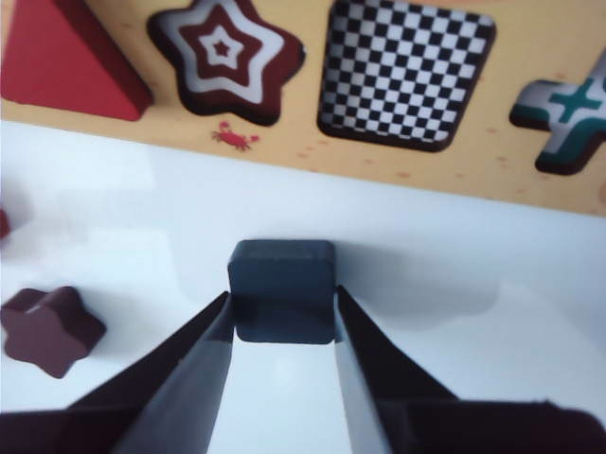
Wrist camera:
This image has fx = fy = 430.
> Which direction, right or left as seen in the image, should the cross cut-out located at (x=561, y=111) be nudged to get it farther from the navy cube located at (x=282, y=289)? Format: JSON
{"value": "right"}
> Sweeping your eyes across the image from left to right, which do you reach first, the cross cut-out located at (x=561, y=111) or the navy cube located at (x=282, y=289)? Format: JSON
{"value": "the navy cube"}
